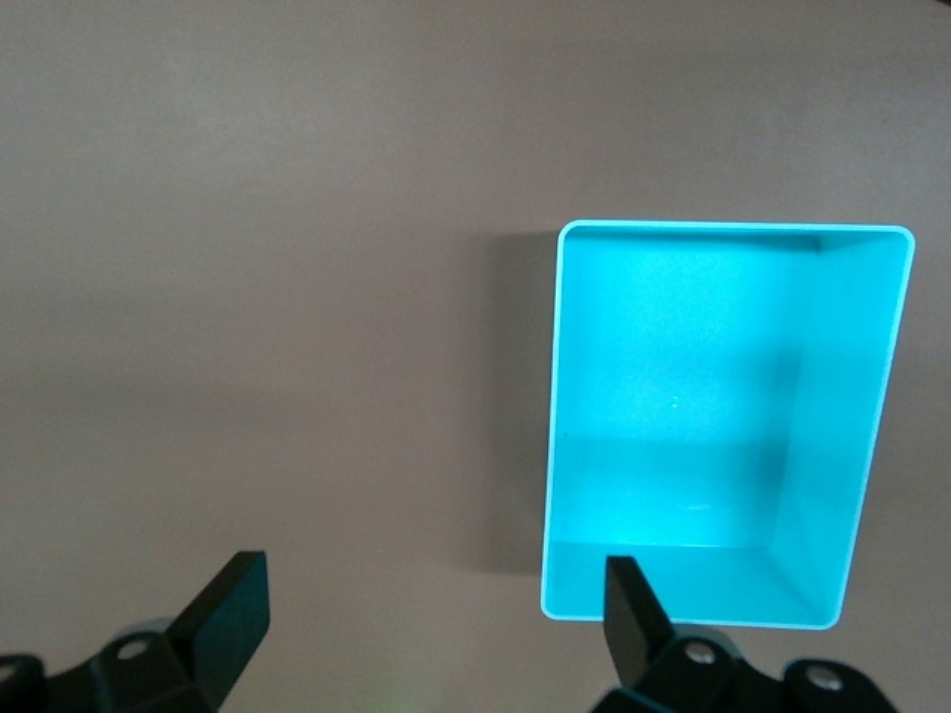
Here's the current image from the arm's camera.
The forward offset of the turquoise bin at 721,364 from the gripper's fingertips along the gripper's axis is 34.6cm.
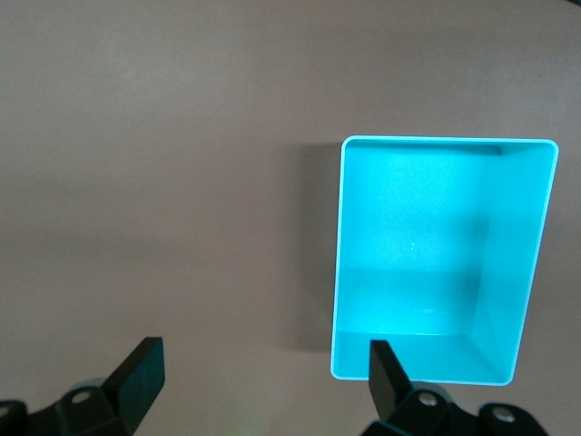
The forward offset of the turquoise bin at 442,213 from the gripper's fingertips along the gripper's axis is 34.5cm.
